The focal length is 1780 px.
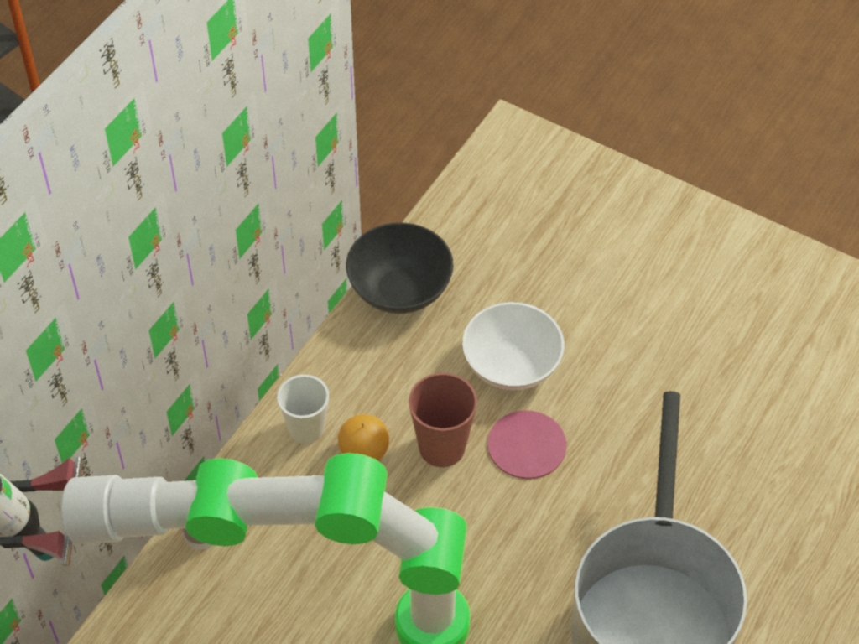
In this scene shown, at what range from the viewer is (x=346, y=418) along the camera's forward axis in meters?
2.354

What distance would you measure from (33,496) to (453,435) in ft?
2.202

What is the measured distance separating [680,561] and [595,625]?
0.439 ft

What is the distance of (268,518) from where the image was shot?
1970 mm

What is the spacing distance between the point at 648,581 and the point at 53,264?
85.8 cm

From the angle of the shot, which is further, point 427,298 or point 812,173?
point 812,173

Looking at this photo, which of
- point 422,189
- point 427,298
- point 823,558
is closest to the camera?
point 823,558

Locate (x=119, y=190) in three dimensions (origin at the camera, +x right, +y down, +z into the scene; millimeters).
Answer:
(-411, -174, 2361)

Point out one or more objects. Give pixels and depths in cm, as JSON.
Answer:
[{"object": "bowl", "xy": [399, 267], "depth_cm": 249.5}]

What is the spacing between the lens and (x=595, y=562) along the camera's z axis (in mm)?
2158

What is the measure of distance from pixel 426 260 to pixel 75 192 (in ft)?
1.654

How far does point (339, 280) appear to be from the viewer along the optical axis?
126.19 inches

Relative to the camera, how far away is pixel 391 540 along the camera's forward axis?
196.1cm

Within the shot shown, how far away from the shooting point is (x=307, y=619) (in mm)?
2185

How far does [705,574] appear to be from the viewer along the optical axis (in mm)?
2185

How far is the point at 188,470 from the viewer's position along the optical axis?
2.978 meters

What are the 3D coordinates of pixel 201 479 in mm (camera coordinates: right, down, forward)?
(-257, 177, 2007)

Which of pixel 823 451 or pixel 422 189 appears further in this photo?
pixel 422 189
